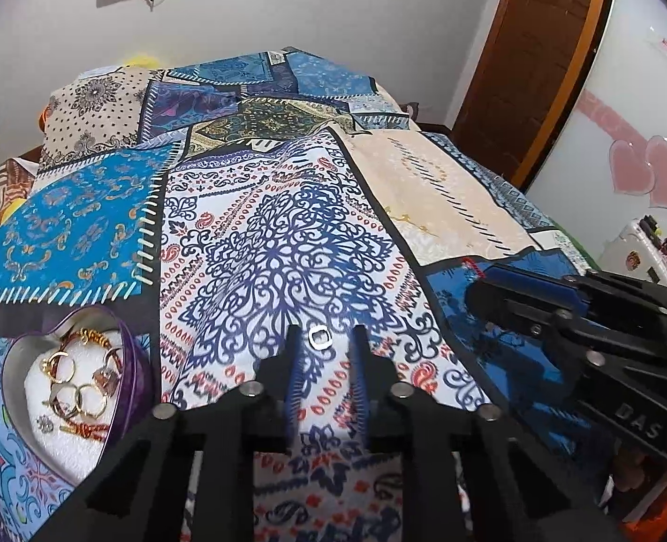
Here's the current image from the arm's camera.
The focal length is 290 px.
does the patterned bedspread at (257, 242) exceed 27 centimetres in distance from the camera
no

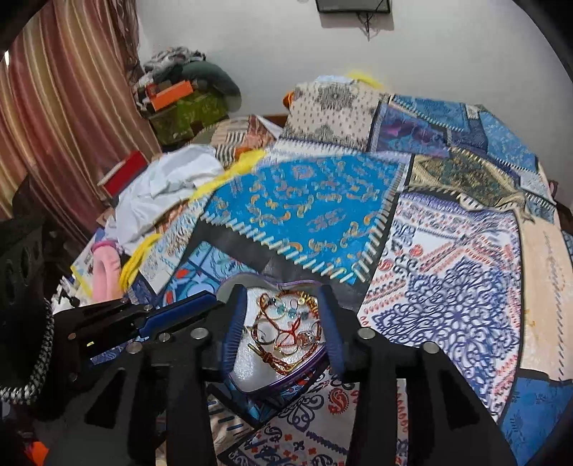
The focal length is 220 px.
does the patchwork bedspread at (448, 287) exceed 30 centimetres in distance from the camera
no

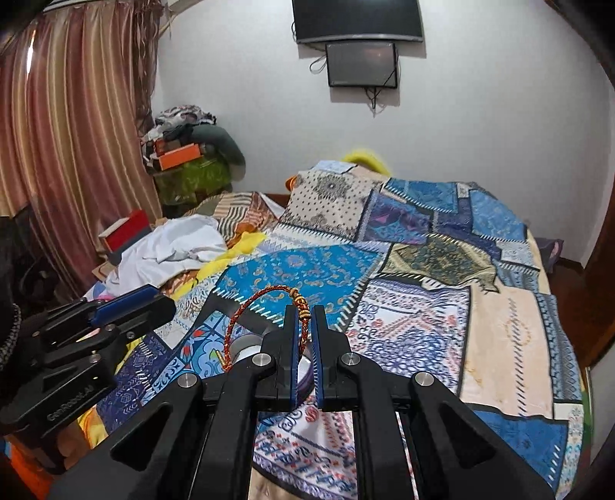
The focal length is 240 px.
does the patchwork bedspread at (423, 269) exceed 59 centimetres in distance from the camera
no

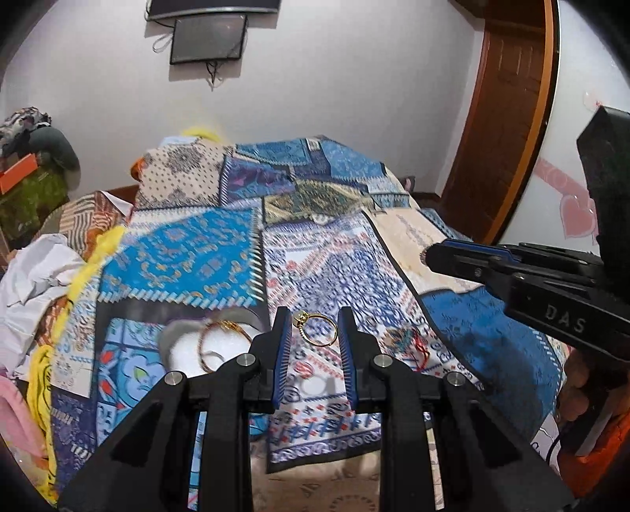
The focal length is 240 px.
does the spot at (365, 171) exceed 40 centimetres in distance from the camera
yes

